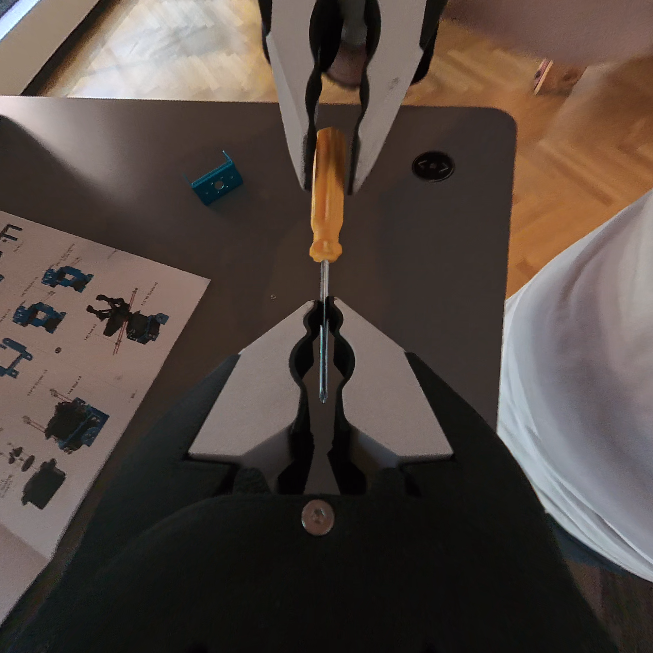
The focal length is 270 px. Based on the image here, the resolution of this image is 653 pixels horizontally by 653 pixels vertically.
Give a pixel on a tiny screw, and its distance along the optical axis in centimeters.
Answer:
(272,297), 21.7 centimeters

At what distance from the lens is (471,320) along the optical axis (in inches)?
7.48

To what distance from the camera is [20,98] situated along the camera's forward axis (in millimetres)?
372

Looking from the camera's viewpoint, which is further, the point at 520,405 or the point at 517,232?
the point at 517,232

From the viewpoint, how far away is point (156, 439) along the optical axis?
0.068 metres

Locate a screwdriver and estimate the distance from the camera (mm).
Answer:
[327,198], 139 mm

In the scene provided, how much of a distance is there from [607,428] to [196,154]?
1.395 feet

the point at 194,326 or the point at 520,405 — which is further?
the point at 520,405

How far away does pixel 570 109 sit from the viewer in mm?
1623

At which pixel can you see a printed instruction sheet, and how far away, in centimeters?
(88, 335), 22.6 centimeters

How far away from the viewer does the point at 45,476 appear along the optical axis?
0.189 metres

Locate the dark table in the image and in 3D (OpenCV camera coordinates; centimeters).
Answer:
(424, 282), at (7.3, -3.3, 20.4)

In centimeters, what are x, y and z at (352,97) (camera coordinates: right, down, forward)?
(17.5, -152.1, 181.9)

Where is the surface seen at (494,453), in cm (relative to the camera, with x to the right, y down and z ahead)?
(3.9, 3.0, 6.5)

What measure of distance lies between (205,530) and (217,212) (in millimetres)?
263

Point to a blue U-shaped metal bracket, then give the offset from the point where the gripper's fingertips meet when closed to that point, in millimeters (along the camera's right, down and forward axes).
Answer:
(215, 183), offset (-100, -115, 96)

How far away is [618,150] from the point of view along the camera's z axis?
1488 mm

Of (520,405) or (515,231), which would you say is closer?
(520,405)

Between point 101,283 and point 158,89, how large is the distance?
3005 millimetres

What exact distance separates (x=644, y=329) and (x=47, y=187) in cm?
53.9

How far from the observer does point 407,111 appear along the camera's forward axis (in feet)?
0.873

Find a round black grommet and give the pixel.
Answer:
(433, 166)

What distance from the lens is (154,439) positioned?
0.224 feet
